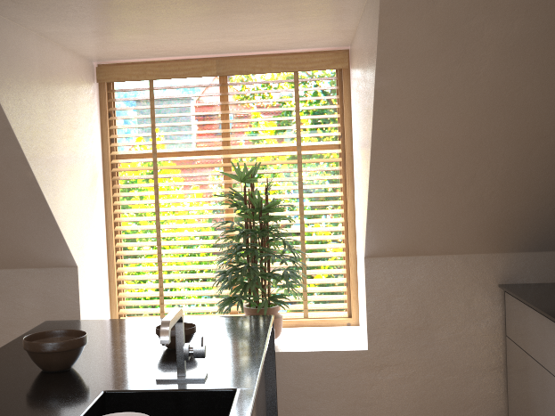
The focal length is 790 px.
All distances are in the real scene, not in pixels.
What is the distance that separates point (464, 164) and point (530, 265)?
2.74 feet

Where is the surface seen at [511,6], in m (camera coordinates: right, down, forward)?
(0.78, -0.68, 2.71)

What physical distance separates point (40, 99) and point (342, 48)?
69.2 inches

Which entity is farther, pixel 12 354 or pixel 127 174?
pixel 127 174

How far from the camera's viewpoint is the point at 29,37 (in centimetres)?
340

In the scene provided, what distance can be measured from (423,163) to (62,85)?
1.80m

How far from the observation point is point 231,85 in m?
4.46

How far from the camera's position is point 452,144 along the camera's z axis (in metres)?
3.27

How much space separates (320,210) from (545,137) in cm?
155

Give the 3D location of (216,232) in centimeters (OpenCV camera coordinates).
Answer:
(-35, 14, 454)

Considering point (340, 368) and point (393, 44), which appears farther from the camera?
point (340, 368)

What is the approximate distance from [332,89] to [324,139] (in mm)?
307

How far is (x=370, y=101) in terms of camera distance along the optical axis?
10.5 ft

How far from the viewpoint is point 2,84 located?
10.0ft

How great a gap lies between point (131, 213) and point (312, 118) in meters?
1.17

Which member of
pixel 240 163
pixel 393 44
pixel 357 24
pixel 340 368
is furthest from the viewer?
pixel 240 163

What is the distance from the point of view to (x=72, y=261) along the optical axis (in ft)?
13.0

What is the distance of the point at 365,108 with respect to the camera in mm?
3458

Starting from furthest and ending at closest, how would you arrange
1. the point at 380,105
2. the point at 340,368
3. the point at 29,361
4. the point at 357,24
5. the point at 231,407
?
the point at 340,368, the point at 357,24, the point at 380,105, the point at 29,361, the point at 231,407

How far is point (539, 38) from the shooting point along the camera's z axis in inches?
111

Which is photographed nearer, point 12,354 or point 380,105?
point 12,354

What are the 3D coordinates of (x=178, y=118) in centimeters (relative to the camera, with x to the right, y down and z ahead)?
(-58, -52, 461)

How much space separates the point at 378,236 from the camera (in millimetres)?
3790
